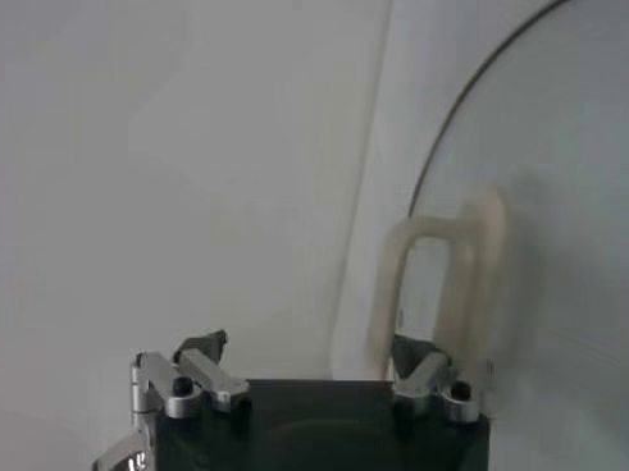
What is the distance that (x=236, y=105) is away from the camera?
44.9cm

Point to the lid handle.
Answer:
(440, 284)

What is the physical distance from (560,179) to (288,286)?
38.0 cm

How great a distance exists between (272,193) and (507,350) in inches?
13.13

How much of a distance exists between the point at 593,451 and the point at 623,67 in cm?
13.5

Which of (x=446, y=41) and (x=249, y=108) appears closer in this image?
(x=446, y=41)

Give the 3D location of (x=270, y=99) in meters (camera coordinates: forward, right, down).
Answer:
(0.451, -0.047, -0.146)

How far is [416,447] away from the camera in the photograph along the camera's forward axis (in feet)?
0.428

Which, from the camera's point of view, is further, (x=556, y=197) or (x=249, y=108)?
(x=249, y=108)

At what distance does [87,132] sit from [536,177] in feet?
1.421

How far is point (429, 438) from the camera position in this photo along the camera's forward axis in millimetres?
136

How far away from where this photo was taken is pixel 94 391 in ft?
1.779

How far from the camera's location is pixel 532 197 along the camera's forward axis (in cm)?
19.2

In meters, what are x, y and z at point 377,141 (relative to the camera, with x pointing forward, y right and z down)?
(0.432, 0.063, -0.095)

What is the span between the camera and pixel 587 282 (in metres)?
0.159

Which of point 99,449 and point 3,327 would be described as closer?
point 3,327

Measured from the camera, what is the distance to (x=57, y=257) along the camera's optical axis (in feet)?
1.577

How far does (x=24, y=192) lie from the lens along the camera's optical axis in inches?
17.86
